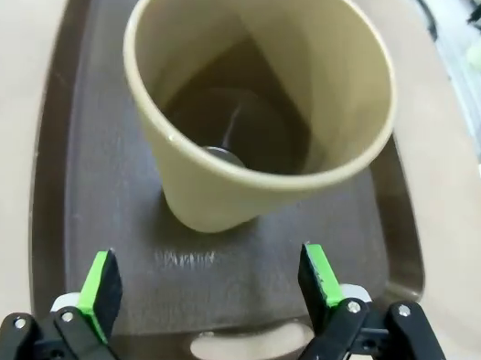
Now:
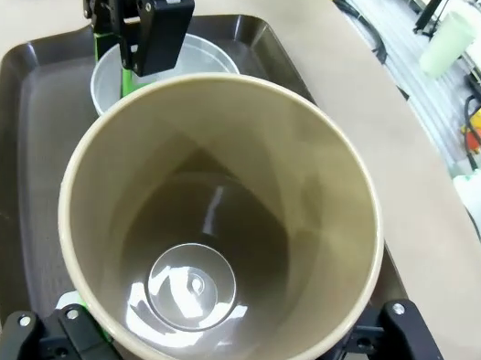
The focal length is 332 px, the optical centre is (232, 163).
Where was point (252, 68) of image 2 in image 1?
hidden
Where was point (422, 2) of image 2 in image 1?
[480, 0]
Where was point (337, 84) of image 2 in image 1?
[387, 39]
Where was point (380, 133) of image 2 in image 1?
[418, 91]
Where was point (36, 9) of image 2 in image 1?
out of view
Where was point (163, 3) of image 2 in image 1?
out of view
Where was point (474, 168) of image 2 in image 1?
out of view
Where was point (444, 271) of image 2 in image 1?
[455, 231]
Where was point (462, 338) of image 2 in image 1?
[459, 302]
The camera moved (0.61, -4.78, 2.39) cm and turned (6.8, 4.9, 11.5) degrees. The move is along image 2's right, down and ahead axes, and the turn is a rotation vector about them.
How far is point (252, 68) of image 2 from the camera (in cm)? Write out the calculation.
In image 1: hidden, so can't triangulate
Depth by eye ≈ 34.3 cm
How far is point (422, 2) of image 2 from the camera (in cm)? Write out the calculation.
In image 1: (480, 0)
Lens distortion: too large to triangulate
Depth by eye ≈ 81.3 cm
